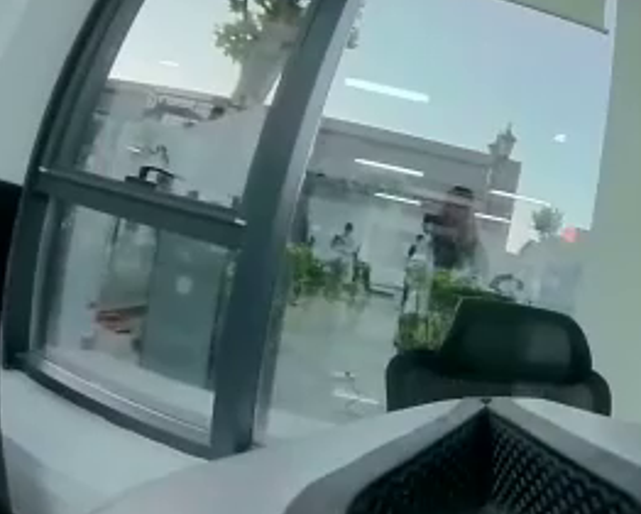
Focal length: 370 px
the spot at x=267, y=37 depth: 111.8 centimetres.
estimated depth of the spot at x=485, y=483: 9.6 centimetres.
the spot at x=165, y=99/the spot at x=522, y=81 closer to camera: The spot at x=522, y=81.
